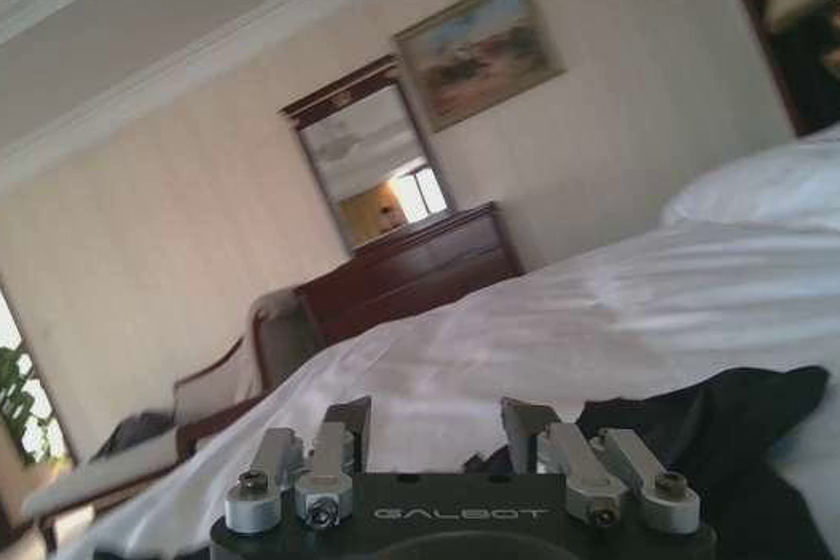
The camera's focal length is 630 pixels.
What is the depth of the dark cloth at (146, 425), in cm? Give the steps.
Actual size ≈ 41.0 cm
Edges: (104, 442), (170, 416)
Size in pixels = √((170 − 104)² + (442 − 416)²) = 71 px
Depth = focal length × actual size / size in pixels = 630 × 41.0 / 71 = 363.8 cm
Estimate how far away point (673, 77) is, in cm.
326.9
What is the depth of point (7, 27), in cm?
284.0
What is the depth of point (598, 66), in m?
3.331
